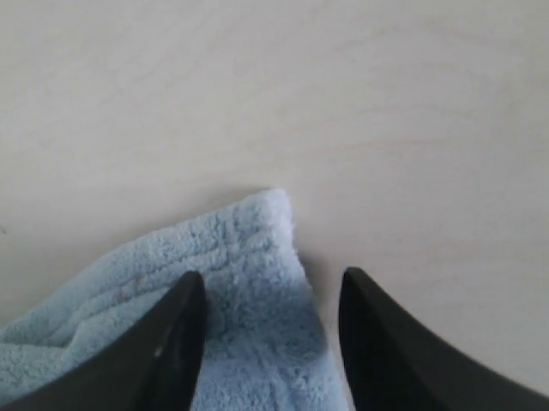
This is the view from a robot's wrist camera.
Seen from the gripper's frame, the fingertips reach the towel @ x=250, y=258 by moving 6 mm left, 10 mm up and 8 mm forward.
